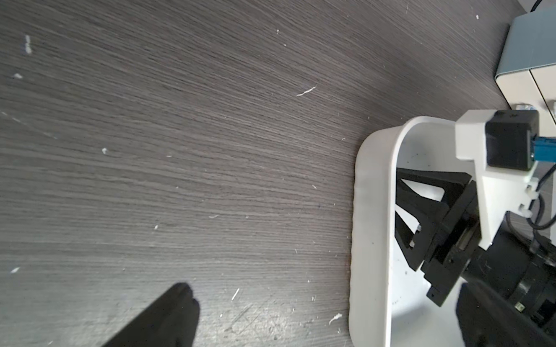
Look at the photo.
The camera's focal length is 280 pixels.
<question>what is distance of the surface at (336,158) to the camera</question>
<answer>28.0 centimetres or so.</answer>
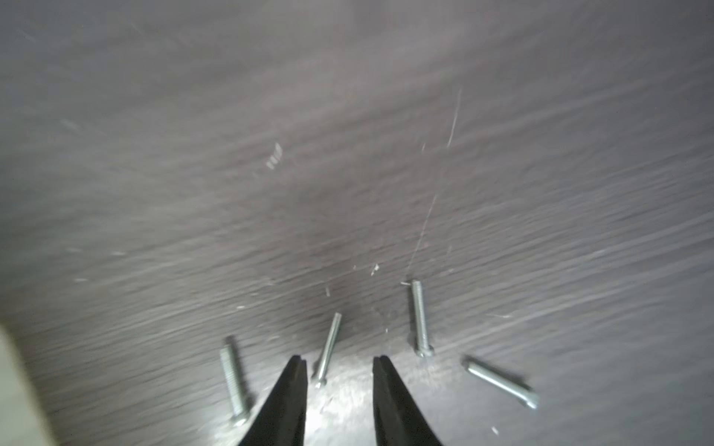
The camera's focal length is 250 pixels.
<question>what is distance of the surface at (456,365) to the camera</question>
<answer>12.6 centimetres or so.</answer>
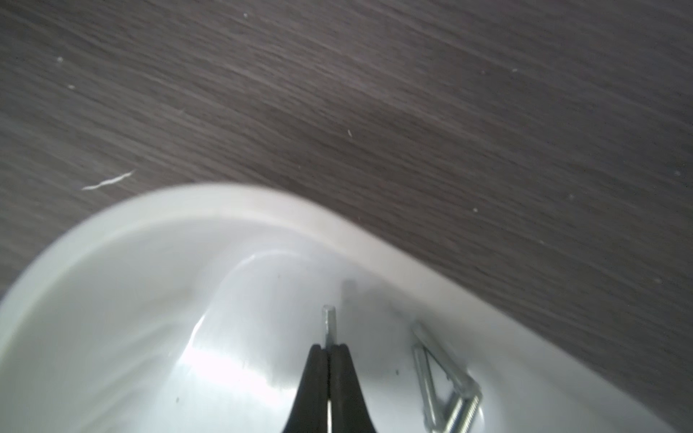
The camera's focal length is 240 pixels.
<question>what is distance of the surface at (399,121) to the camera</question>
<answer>11.0 centimetres or so.</answer>
